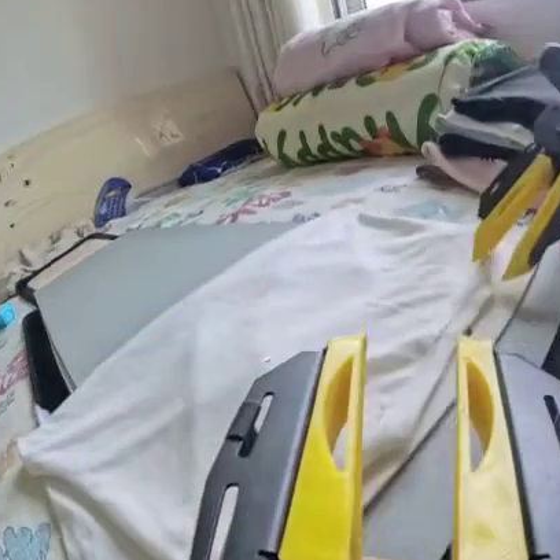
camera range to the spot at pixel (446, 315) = 15.4 inches
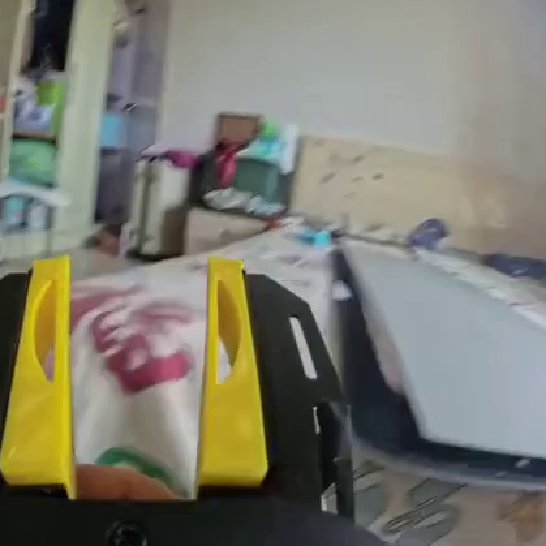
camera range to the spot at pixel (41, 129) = 89.4 inches
